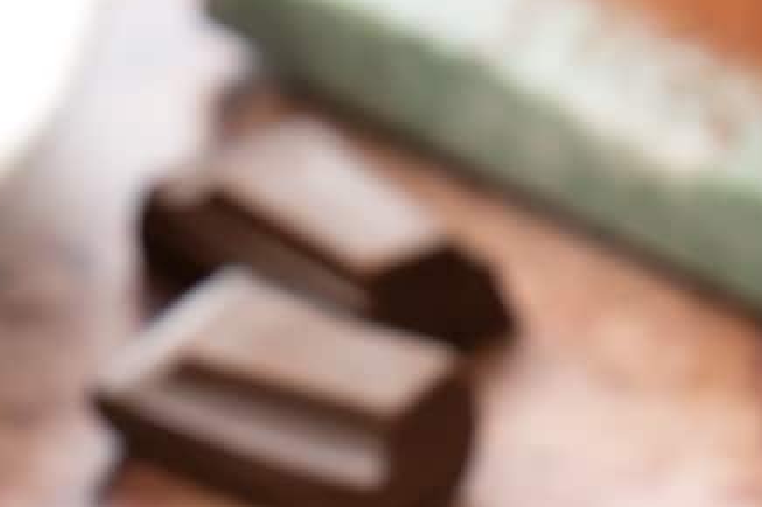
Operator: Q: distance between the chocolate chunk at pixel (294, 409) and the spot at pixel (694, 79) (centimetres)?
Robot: 7.2
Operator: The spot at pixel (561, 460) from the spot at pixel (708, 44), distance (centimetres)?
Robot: 6.3
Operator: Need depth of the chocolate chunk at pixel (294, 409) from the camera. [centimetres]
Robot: 49.1
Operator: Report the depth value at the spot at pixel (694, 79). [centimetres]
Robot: 53.9
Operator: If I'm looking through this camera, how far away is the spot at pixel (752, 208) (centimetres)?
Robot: 51.8
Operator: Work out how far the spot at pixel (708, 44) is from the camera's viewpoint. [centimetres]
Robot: 54.5
